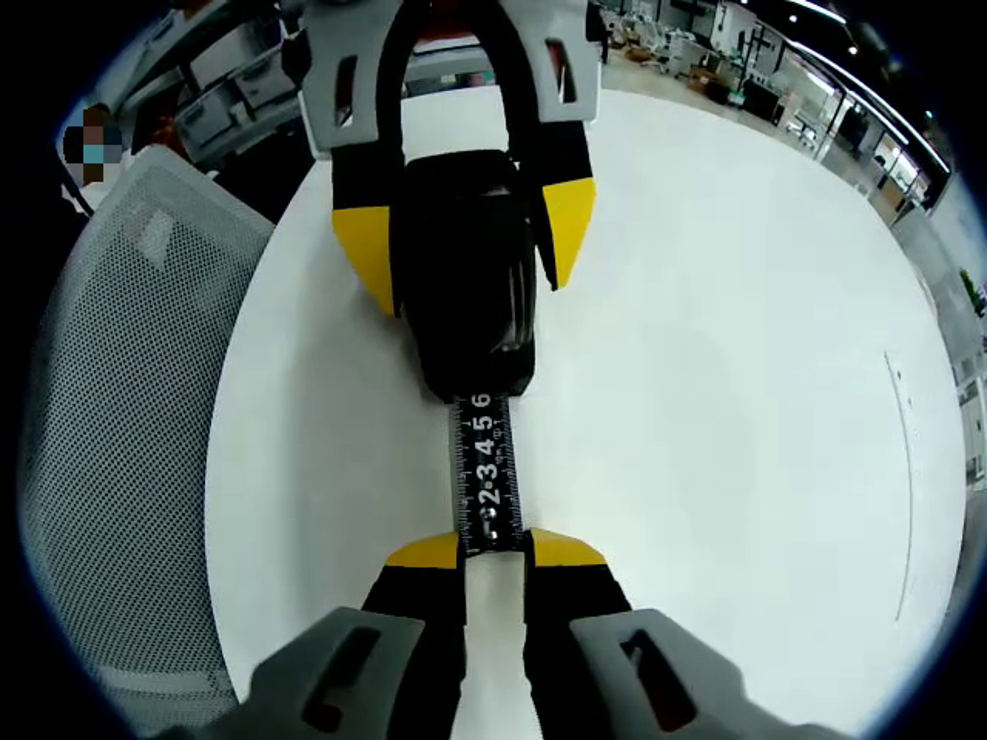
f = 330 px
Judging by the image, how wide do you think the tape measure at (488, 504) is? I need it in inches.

roughly 0.9 inches

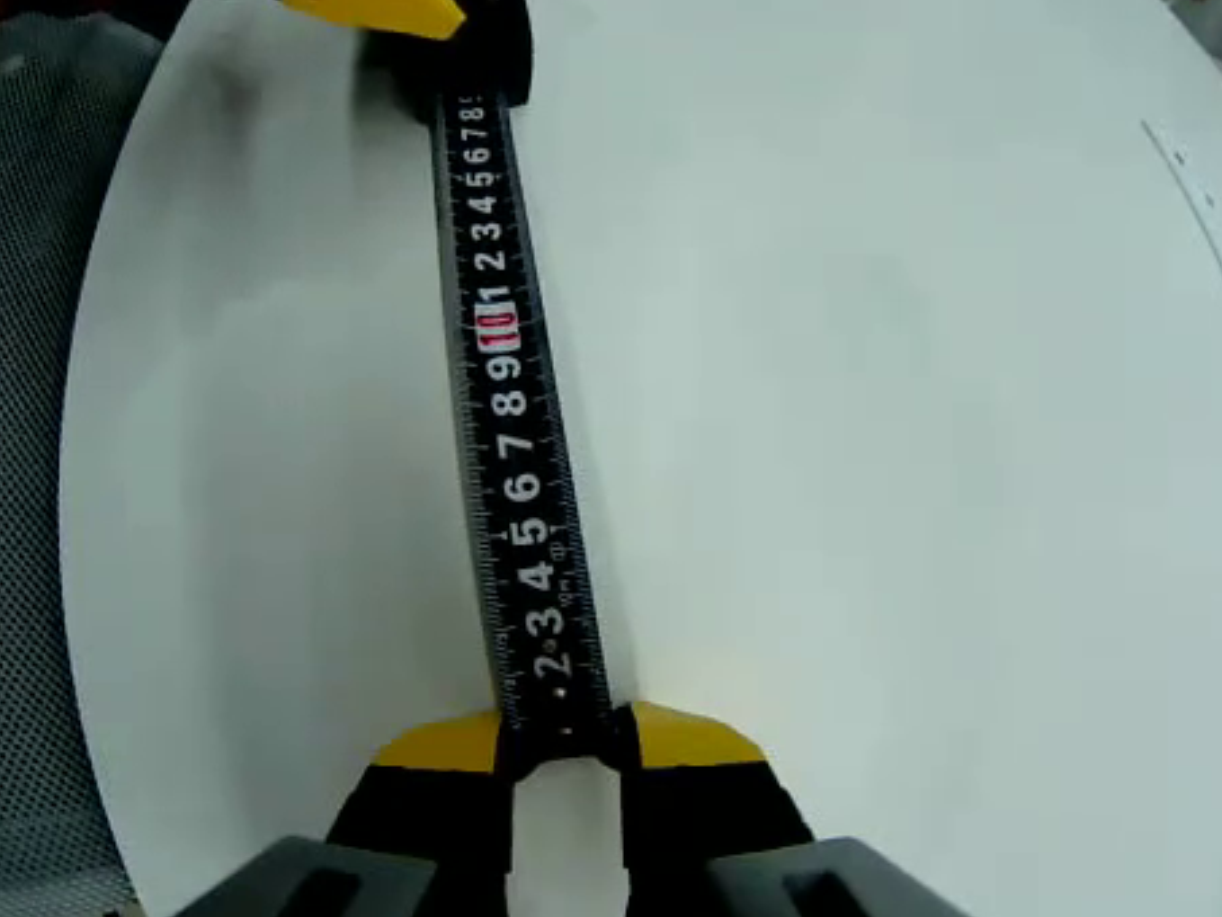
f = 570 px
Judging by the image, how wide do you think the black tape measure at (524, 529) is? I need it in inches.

roughly 0.9 inches

